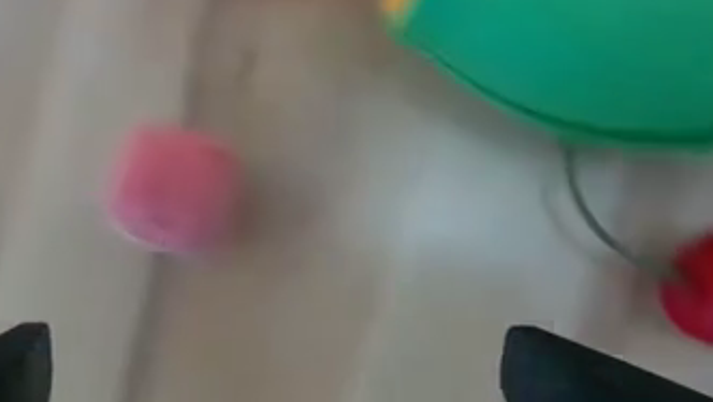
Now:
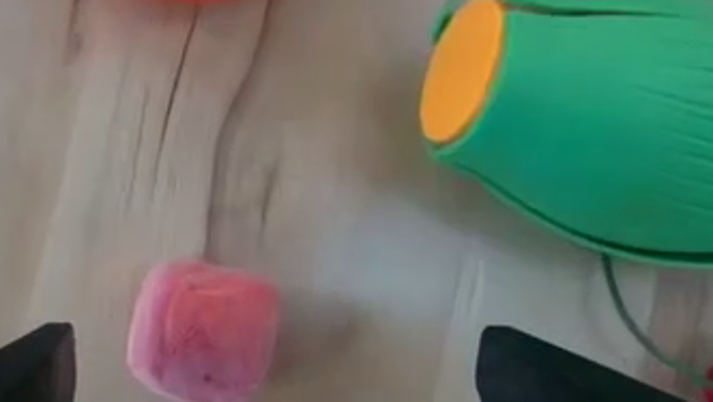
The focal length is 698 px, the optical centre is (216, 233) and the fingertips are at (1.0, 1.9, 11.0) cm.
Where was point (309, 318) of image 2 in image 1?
[276, 191]
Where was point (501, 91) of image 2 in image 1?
out of view
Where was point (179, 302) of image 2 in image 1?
[150, 166]
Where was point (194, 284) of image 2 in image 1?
[163, 151]
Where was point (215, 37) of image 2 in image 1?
out of view
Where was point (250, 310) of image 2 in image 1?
[210, 170]
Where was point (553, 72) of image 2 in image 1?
out of view
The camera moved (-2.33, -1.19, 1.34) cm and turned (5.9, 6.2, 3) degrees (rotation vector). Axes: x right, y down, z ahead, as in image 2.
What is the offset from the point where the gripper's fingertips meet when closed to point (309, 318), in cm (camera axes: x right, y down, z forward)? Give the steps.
In image 1: (276, 191)
Lens distortion: small
With the camera's turn undone = (276, 191) rotated by (-5.9, -6.2, -3) degrees = (200, 262)
Parallax in x = 200 - 309 = -109 px
Pixels from centre = 200 - 216 = -16 px
Depth = (focal length × move right - pixels from centre × move ahead) / parallax = (698 × (-2.33) - (-16) × 1.34) / (-109) = (-1626.34 - (-21.44)) / (-109) = -1604.9 / (-109) = 14.7 cm
Right of the camera = (x - centre x) × depth / focal length = (309 - 216) × 14.7 / 698 = 2.0 cm
Down from the camera = (y - centre y) × depth / focal length = (318 - 233) × 14.7 / 698 = 1.8 cm
From the fingertips = (right, down, depth) - fingertips = (2.0, 1.8, 14.7) - (1.0, 1.9, 11.0) = (1.0, -0.1, 3.7) cm
Between the fingers? no
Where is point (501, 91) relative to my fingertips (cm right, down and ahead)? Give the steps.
In image 1: out of view, so can't triangulate
Depth ≈ 11.3 cm
Right of the camera = (x - centre x) × depth / focal length = (501 - 216) × 11.3 / 698 = 4.6 cm
Down from the camera = (y - centre y) × depth / focal length = (91 - 233) × 11.3 / 698 = -2.3 cm
From the fingertips = (right, down, depth) - fingertips = (4.6, -2.3, 11.3) - (1.0, 1.9, 11.0) = (3.6, -4.2, 0.3) cm
Between the fingers? no
